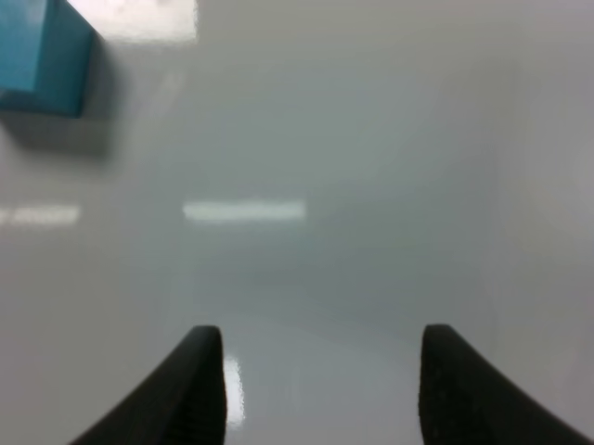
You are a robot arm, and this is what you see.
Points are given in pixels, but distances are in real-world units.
Straight-line distance, point <398, 123> to point <157, 276>: 5.2 inches.
The estimated depth of the blue cube near <42, 56> from the camera is 8.4 inches.
Between the blue cube near <42, 56> and point <151, 169>, the distance is 2.5 inches.
The vector from point <529, 340> to point <520, 403> has a length of 8.5 inches.
In this photo, of point <157, 276> and point <520, 403>, the more distant one is point <157, 276>.
Point <347, 139> appears at a camera distance of 10.5 inches.
The camera sees point <67, 22> at a depth of 8.9 inches.
In the real scene, point <67, 22> and point <347, 139> are separated by 5.0 inches, point to point.
